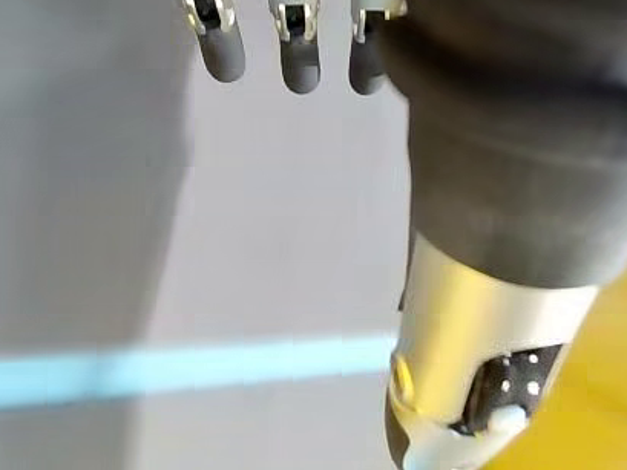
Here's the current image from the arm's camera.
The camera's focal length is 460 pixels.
**Checking: how far is the point at (609,132) from my camera right now?**
11.7 centimetres.

**Guess how far the point at (587,103) is from the lens.**
11.6 centimetres.

**What's the camera's distance to the point at (523,34)?**
11.6 centimetres.

**Work out how far the point at (587,100) is from the camera's viewpoint.**
11.6 centimetres.

